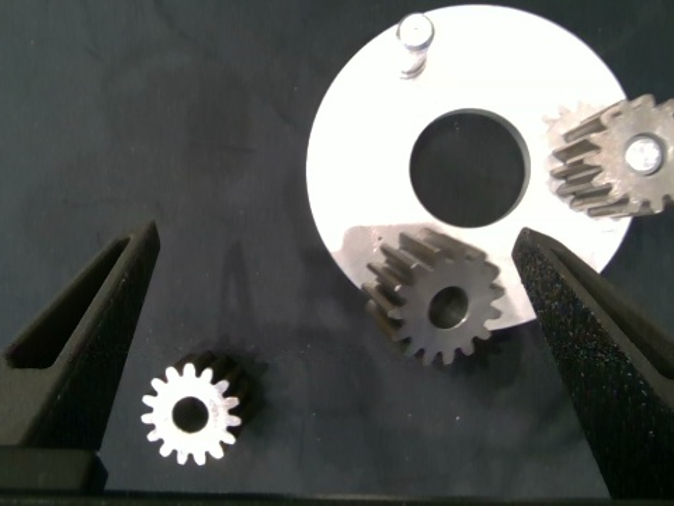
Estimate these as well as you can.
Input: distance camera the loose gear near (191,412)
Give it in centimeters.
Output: It's 18.5 cm away.
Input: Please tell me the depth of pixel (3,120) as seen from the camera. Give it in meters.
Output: Somewhere near 0.203 m.
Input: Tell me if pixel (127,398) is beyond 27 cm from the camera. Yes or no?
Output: No
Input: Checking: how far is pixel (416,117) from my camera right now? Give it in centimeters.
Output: Estimated at 19.8 cm.
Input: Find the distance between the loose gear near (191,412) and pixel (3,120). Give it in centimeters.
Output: I get 16.4 cm.
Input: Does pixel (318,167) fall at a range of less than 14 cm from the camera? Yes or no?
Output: No
